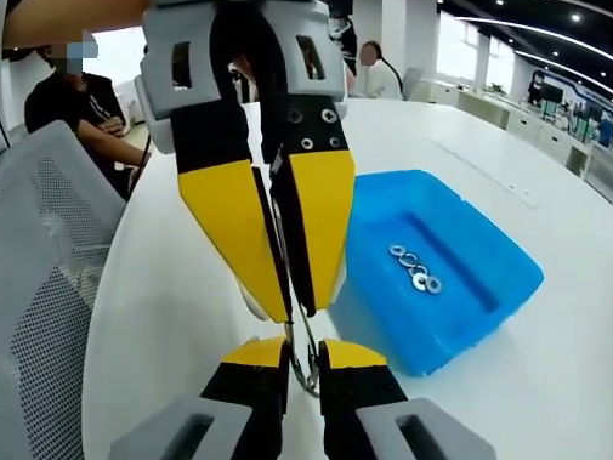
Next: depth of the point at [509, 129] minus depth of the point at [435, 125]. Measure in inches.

46.9 inches, approximately.

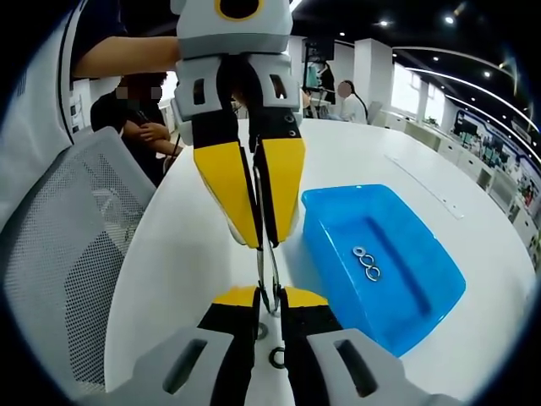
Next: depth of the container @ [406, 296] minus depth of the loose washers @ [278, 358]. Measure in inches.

1.1 inches, approximately.

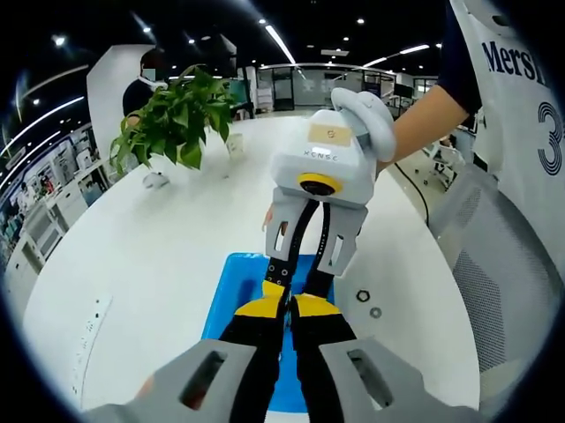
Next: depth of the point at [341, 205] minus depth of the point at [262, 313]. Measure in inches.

2.6 inches, approximately.

